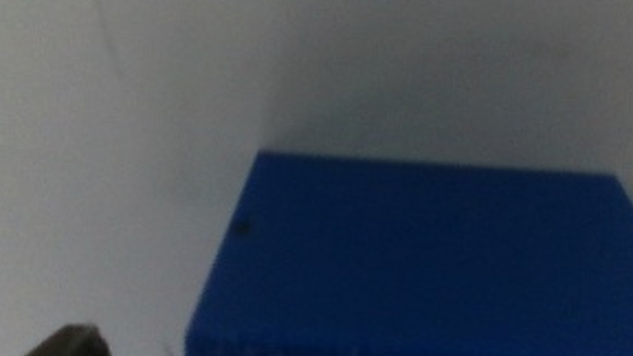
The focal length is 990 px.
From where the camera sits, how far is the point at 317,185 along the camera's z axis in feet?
0.45

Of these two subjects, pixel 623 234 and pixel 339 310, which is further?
pixel 623 234

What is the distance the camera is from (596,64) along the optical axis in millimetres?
138

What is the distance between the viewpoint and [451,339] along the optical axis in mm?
99

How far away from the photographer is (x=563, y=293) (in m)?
0.11

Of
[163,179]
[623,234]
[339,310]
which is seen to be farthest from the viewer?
[163,179]

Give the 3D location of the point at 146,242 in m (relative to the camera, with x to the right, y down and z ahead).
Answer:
(-0.026, 0.010, 0.154)

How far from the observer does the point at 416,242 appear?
0.396ft

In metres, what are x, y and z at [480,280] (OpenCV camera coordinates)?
(0.019, 0.012, 0.112)

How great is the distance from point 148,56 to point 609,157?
6.8cm

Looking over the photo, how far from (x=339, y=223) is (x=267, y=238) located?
0.01m

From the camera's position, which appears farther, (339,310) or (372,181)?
(372,181)

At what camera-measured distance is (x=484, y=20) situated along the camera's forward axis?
0.451ft

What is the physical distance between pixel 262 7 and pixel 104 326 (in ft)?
0.19

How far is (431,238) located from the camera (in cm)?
12.2

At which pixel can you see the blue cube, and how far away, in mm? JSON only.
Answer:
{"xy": [453, 321], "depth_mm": 102}

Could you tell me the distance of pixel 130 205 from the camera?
0.15 m

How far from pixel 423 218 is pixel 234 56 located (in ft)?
0.12
